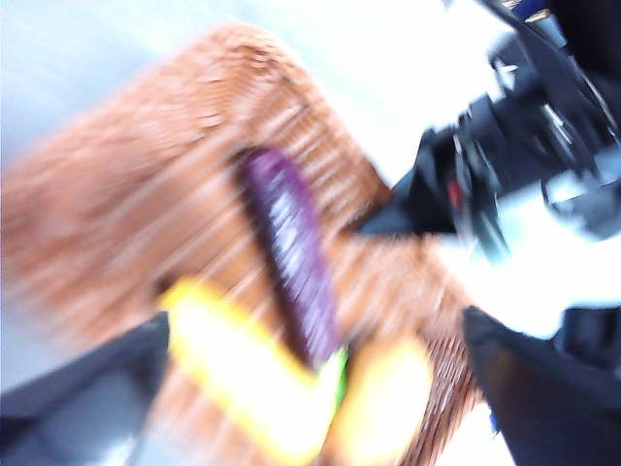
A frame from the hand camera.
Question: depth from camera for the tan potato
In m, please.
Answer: Approximately 0.064 m.

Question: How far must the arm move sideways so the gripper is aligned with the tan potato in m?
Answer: It's 0.011 m right.

